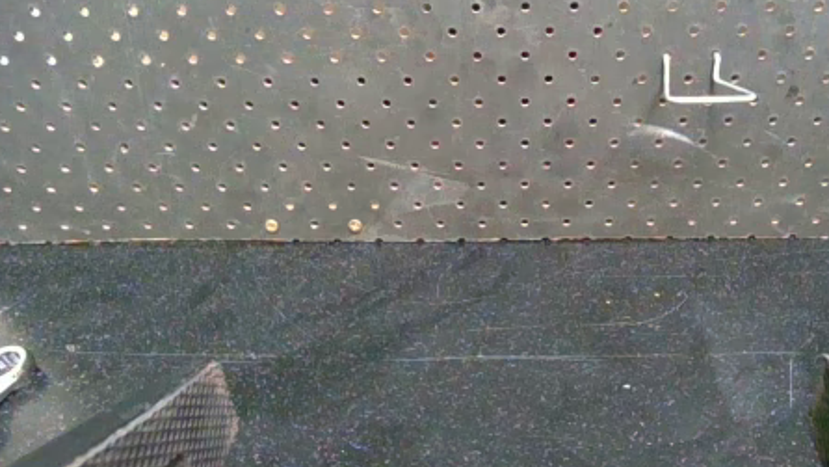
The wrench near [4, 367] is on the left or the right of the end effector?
To line up with the wrench near [4, 367], the gripper must shift left.
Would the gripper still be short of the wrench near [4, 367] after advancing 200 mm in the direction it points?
no
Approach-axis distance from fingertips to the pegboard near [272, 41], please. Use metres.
Moving straight along its axis, the tool tip reaches the level of the pegboard near [272, 41] after 0.243 m.
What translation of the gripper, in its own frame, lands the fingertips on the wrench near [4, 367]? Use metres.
Using the gripper's own axes, the move from the fingertips to the wrench near [4, 367] is 0.257 m to the left, 0.143 m down and 0.134 m forward.
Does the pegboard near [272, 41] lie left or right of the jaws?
With respect to the fingers, the pegboard near [272, 41] is located on the left.
